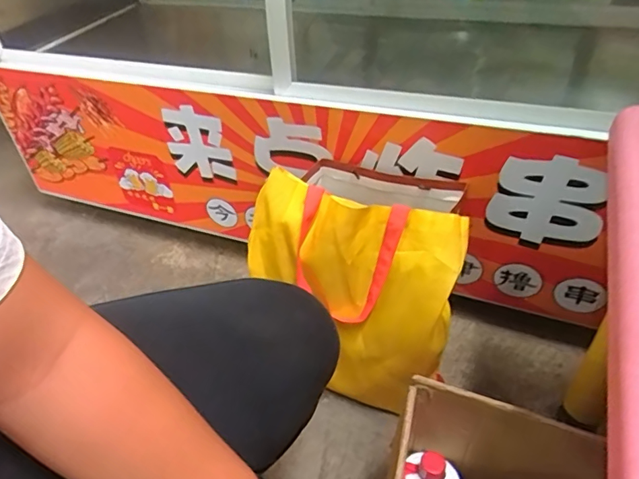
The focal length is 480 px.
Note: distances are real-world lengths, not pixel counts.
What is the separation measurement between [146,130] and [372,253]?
0.62m

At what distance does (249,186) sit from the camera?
1.02m

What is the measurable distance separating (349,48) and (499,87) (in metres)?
0.46

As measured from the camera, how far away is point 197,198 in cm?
112.3

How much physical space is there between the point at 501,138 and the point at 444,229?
0.18m

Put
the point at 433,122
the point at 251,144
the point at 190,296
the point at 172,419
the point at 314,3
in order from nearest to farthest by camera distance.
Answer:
the point at 172,419 < the point at 190,296 < the point at 433,122 < the point at 251,144 < the point at 314,3

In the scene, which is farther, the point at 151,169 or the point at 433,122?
the point at 151,169

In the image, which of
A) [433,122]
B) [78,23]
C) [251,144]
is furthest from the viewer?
[78,23]

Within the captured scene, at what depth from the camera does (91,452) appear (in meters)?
0.31

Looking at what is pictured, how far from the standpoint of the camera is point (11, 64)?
109.1 centimetres

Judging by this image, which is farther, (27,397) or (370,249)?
(370,249)

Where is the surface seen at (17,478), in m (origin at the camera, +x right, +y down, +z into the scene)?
(-0.222, 0.176, 0.341)

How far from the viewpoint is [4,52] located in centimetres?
111.5

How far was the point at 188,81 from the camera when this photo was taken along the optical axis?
94.2 centimetres

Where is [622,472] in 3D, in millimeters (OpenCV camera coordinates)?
(166, 128, 270)

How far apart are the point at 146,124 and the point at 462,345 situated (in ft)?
2.69

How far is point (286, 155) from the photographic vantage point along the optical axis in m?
0.93

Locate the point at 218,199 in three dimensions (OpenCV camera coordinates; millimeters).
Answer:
(-234, -93, 1095)

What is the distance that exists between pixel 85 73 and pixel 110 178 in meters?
0.29

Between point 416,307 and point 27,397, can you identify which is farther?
point 416,307

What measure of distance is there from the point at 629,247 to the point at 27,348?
0.46 meters

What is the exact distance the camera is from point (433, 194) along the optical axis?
0.86 meters

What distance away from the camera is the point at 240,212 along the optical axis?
3.576 feet
